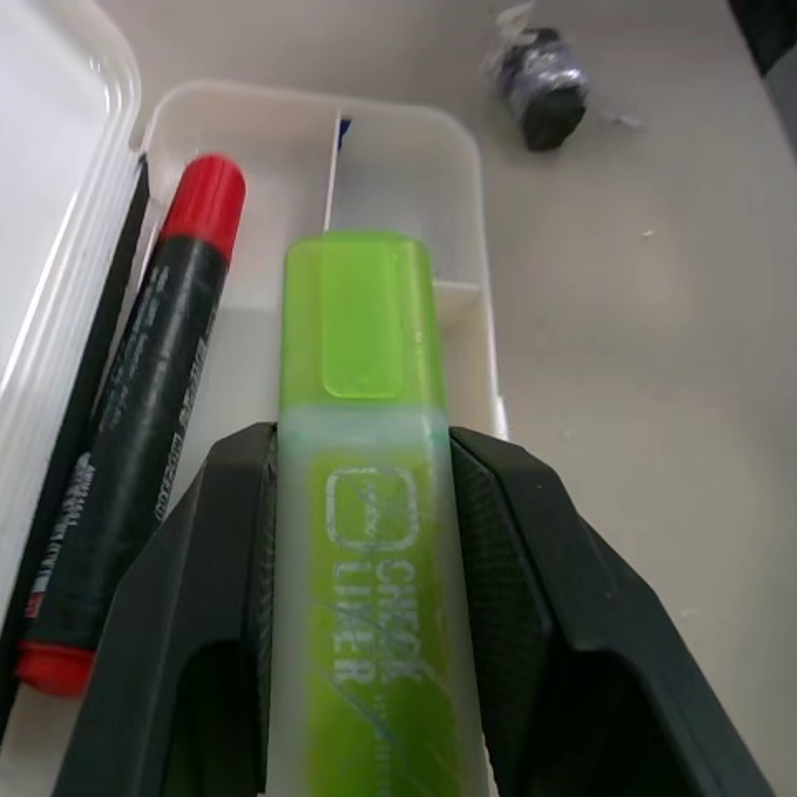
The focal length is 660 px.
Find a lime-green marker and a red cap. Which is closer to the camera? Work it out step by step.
Lime-green marker: at (366, 417), depth: about 8.8 cm
Red cap: at (203, 198), depth: about 15.9 cm
Compare the depths: 8.8 < 15.9
Closer to the camera: lime-green marker
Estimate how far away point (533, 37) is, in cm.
19.4
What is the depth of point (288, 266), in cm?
10.7
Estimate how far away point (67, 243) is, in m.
0.151
